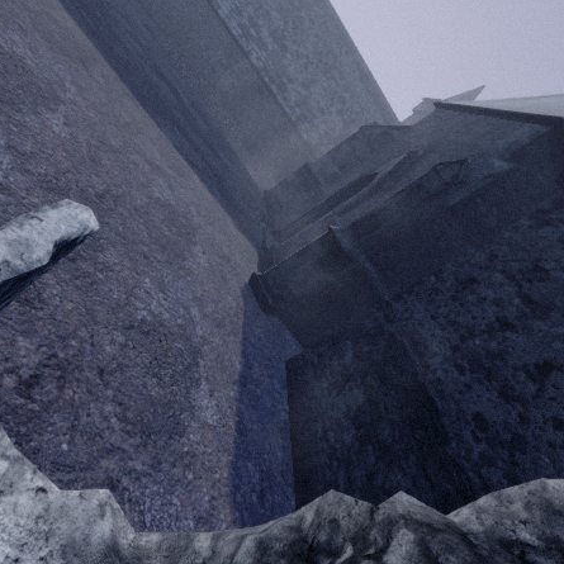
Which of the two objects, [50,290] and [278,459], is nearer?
[50,290]

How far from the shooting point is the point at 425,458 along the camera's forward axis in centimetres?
537

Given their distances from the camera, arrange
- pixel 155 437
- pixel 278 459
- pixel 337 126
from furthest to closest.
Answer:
pixel 337 126 → pixel 278 459 → pixel 155 437

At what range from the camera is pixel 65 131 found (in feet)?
19.8

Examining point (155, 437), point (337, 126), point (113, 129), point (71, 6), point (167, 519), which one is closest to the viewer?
point (167, 519)

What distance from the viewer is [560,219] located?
6933mm

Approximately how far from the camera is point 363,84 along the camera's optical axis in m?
26.3

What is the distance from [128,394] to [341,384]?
397 centimetres

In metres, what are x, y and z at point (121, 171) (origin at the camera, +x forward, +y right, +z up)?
(6.96, -2.84, 1.96)

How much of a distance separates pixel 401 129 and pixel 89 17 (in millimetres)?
10695

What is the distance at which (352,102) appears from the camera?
83.1ft

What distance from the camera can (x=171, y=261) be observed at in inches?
268

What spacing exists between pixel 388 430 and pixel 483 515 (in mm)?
5047

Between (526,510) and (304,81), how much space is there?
24.8 metres

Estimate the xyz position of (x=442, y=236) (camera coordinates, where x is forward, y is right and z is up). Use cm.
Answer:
(969, 386, 114)

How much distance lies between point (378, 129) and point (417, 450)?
12581 millimetres

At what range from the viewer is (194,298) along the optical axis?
682 cm

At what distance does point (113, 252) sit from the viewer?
547 centimetres

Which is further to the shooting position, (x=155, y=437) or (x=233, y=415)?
(x=233, y=415)

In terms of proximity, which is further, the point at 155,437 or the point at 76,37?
the point at 76,37

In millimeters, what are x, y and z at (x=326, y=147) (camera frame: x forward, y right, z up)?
(23266, 2604, 8012)

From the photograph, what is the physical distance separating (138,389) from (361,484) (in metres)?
3.22

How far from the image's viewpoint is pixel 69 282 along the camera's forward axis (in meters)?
4.45
